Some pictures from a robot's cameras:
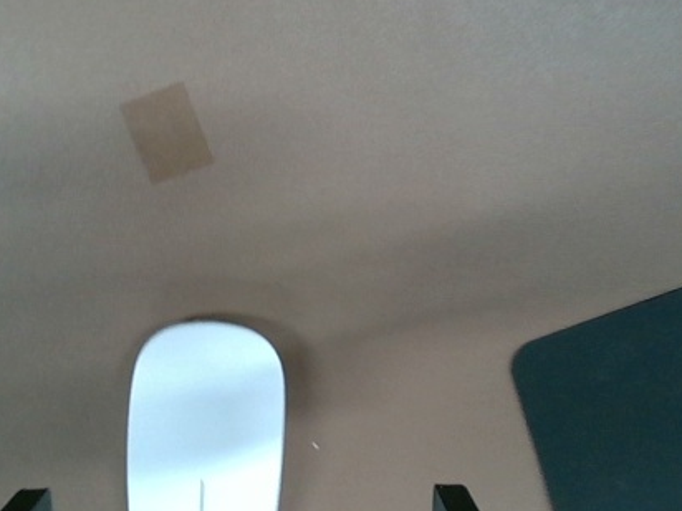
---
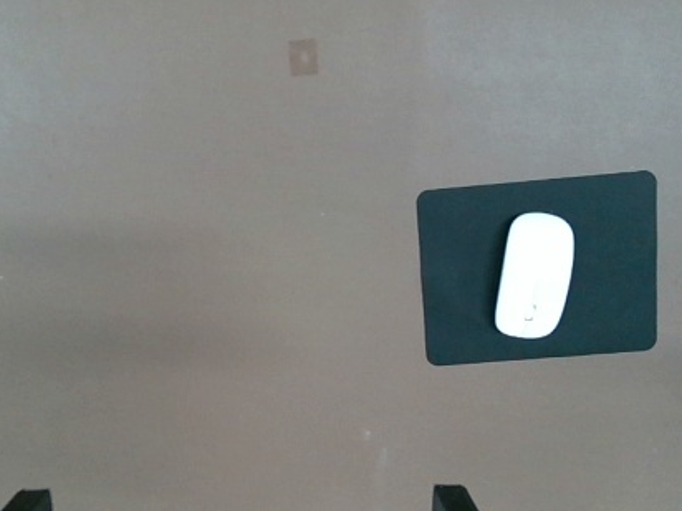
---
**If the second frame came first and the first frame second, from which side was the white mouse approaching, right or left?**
Right

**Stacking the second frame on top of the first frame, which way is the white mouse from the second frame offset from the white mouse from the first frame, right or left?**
Right

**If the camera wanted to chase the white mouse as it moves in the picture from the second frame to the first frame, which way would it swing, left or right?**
Left

